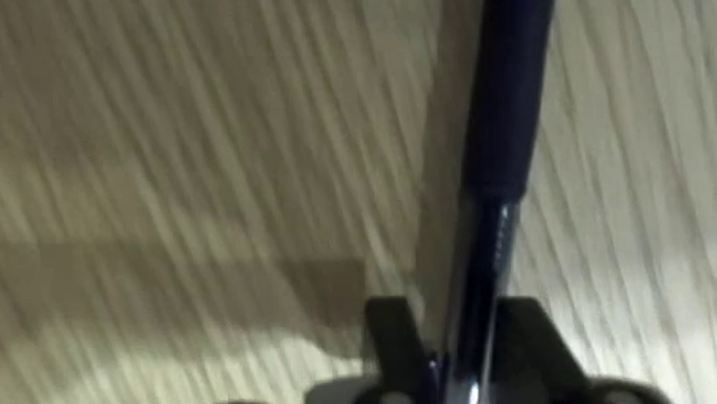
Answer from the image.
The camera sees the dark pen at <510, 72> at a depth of 159 mm.
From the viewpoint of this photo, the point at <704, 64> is 171 mm away.
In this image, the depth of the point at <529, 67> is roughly 158 mm.
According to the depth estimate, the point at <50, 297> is 169 mm from the camera.
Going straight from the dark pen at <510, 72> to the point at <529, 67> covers 3 mm.
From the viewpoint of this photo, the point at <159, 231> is 168 mm away.
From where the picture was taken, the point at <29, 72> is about 156 mm away.
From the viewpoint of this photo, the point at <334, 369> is 182 mm away.
